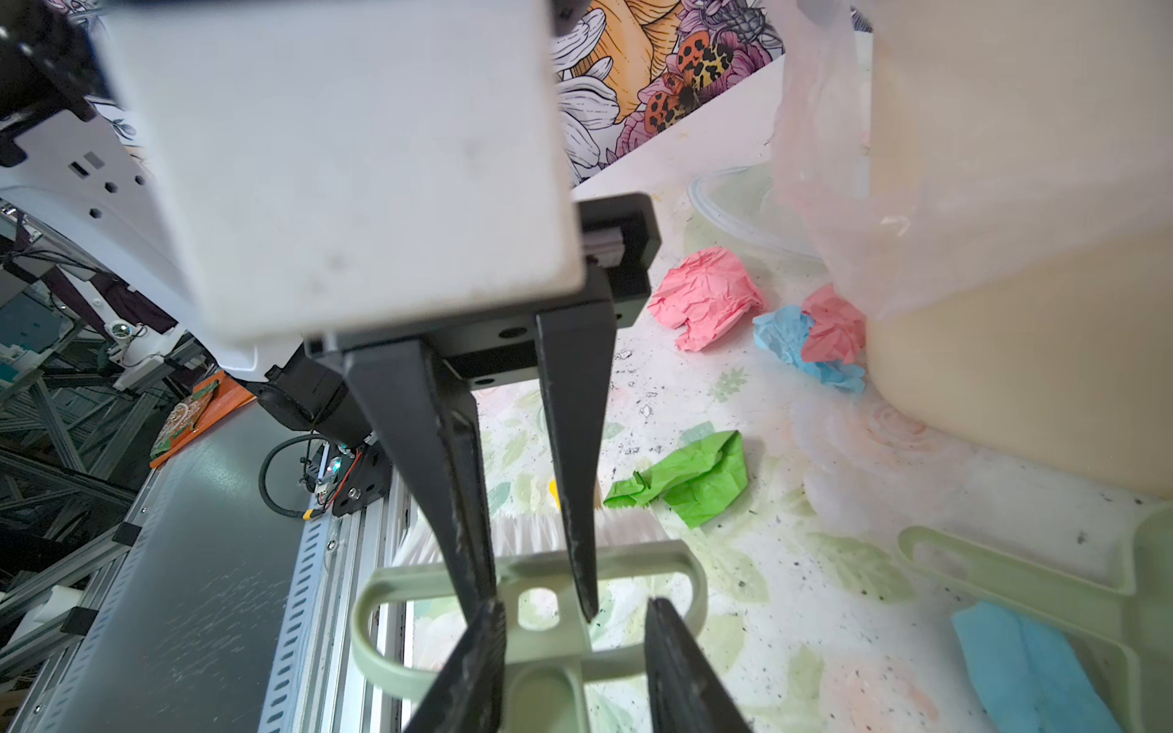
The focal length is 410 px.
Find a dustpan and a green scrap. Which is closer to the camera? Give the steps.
Dustpan: at (1036, 584), depth ≈ 18.1 cm
Green scrap: at (698, 479), depth ≈ 28.4 cm
Compare the depths: 18.1 < 28.4
Closer to the camera: dustpan
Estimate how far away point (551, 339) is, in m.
0.102
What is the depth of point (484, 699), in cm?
7.1
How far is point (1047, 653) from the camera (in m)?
0.175
